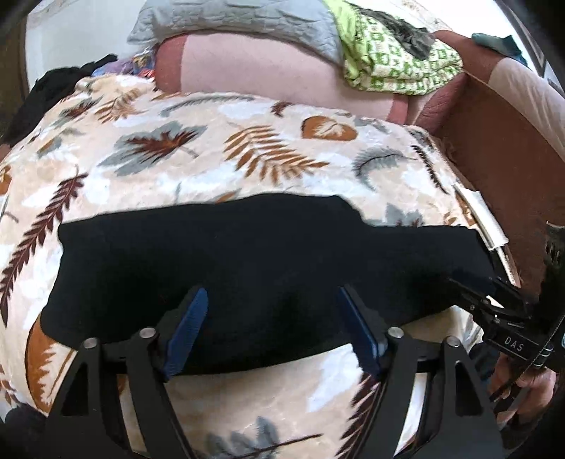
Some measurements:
the point at (x=366, y=116)/the point at (x=399, y=176) farther from lens - The point at (x=366, y=116)
camera depth of the point at (x=193, y=206) - 18.5 cm
depth to the point at (x=379, y=323) - 7.6 cm
depth of the point at (x=98, y=168) - 21.9 cm
the point at (x=239, y=45) z distance from camera - 40.3 cm
